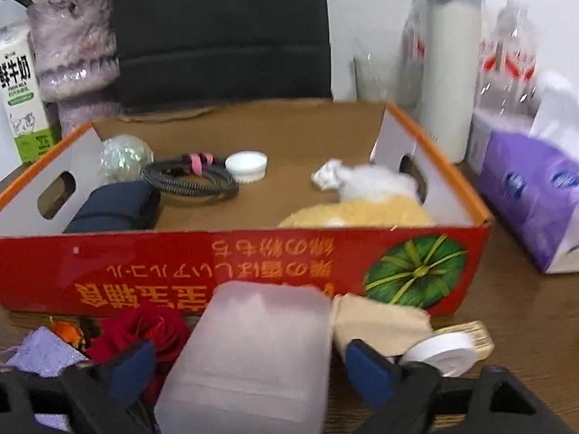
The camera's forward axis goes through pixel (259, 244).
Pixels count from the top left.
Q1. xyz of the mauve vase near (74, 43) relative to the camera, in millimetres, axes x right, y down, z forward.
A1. (-228, -271, 368)

